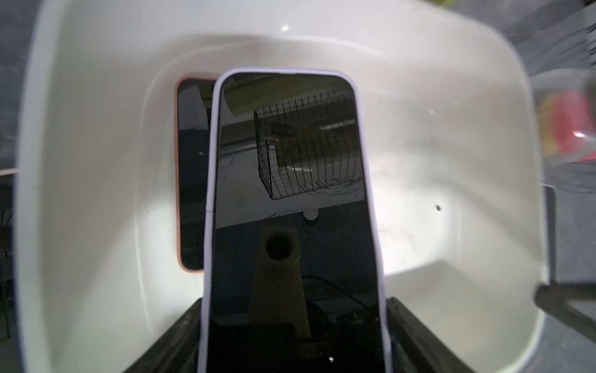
- Could you check which is nearer to the camera, point column 262, row 16 or point column 512, row 71?
= point column 262, row 16
- Could you check which is nearer to the camera, point column 160, row 29 or point column 294, row 335?
= point column 294, row 335
- Could you check which is nearer to the camera, point column 200, row 223 or point column 410, row 327?
= point column 410, row 327
- For this image, determine the depth of point column 324, row 226. Answer in mm. Just the number.
= 90
